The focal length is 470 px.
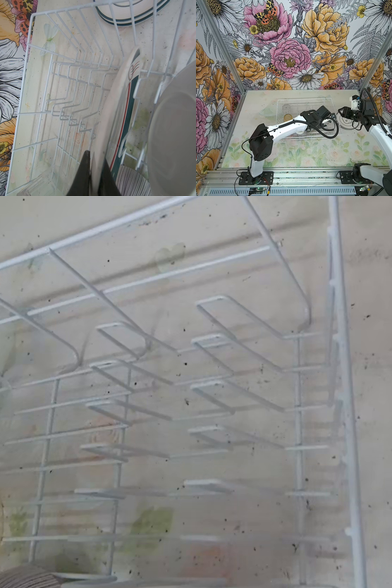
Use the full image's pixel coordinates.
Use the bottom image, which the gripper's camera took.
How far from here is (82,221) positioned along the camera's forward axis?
517 millimetres

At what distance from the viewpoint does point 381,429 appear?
287 millimetres

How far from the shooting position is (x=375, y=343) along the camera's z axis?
303 millimetres

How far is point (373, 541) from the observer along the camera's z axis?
27.4cm

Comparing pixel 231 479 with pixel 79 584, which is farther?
pixel 79 584

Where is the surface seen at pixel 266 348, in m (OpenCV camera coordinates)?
(0.055, -0.030, 0.352)

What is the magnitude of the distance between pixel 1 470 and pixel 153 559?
198 mm

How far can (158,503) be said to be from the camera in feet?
1.213

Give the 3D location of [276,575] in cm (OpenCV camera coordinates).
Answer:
(5.4, 11.0, 30.4)

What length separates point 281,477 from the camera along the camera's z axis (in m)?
0.319

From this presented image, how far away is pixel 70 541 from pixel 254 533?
0.165 m

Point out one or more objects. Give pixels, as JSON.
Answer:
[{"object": "white wire dish rack", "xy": [334, 333]}]

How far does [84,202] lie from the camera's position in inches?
20.65

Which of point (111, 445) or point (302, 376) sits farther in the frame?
point (111, 445)

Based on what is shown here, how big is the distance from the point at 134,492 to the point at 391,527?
0.630 ft

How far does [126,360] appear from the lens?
1.378ft

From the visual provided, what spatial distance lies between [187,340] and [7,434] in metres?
0.213

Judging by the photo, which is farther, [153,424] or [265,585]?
[153,424]
